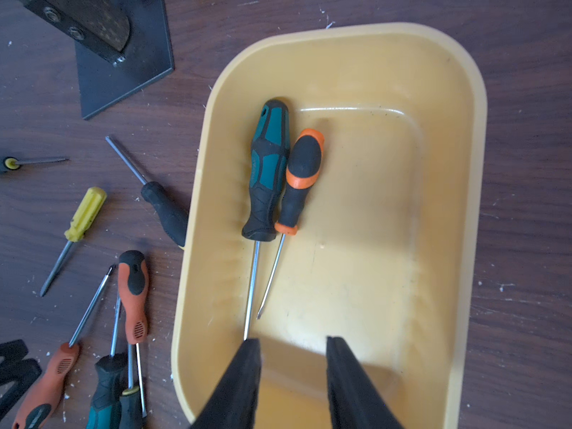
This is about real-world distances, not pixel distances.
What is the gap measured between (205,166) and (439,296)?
0.167 meters

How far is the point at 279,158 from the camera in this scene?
19.2 centimetres

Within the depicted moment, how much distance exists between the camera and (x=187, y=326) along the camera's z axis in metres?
0.167

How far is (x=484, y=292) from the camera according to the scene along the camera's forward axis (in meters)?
0.167

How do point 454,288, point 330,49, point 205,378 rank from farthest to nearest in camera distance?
point 205,378 > point 330,49 > point 454,288

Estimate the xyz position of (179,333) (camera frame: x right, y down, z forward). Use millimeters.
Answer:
(-72, 75, 162)

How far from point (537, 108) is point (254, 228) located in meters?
0.217

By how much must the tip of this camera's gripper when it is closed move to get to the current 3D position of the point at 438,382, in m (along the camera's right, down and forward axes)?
(0.080, 0.031, 0.031)

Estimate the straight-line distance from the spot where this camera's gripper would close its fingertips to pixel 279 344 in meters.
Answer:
0.121

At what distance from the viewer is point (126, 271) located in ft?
0.773

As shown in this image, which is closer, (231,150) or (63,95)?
(231,150)

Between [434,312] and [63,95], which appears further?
[63,95]

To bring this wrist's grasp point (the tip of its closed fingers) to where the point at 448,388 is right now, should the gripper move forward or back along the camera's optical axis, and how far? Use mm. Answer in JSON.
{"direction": "forward", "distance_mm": 22}

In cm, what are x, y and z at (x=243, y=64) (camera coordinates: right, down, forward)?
(-2.9, -9.7, 16.6)

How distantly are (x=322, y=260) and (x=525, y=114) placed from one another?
17.3 cm

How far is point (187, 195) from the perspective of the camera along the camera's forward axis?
0.252 m

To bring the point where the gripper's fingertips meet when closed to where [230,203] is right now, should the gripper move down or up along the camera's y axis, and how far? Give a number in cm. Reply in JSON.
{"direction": "up", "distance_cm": 6.0}

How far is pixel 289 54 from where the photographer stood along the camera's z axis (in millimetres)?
161

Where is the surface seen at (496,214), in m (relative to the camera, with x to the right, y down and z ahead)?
(0.147, 0.000, 0.170)

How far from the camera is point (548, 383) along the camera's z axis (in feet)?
0.502

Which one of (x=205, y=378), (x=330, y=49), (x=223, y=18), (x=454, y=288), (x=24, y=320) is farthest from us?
(x=24, y=320)

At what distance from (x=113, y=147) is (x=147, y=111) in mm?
57

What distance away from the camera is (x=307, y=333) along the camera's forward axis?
0.649ft

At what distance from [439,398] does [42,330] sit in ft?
1.397

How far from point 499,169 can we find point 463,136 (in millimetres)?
68

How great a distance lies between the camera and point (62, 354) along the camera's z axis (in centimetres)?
26.2
